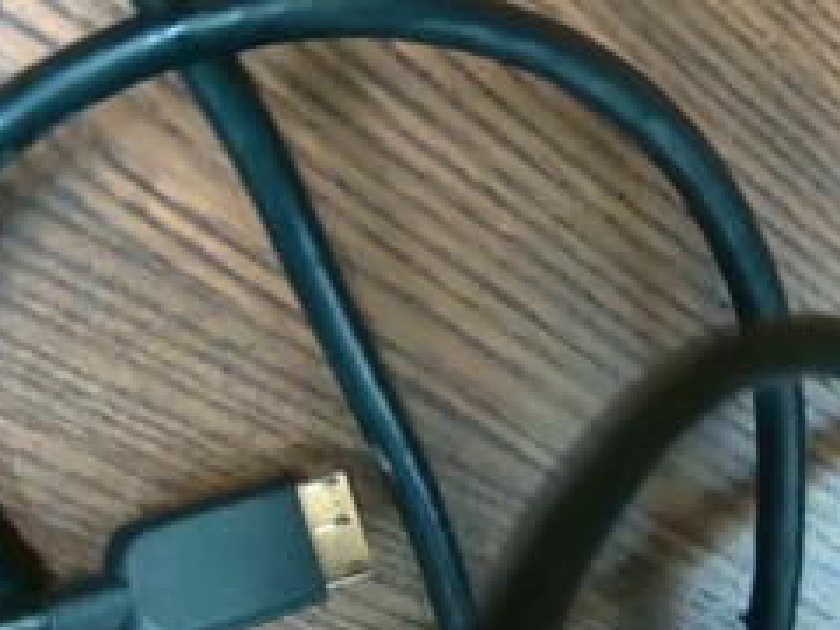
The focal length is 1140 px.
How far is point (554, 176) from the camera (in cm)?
13.0
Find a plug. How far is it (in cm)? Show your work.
Pixel: (239, 561)
Opposite edges: (126, 595), (357, 525)
Span in the image = √((357 - 126)² + (595 - 525)²) = 241 px
Real span ≈ 2.6 cm
Distance from the camera = focal length · real span / span in the image = 1140 · 2.6 / 241 = 12.3 cm
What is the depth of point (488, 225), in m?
0.13
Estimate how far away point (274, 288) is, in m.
0.12
